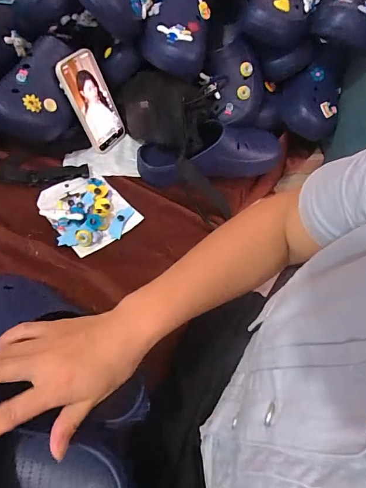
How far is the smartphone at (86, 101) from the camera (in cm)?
63.3
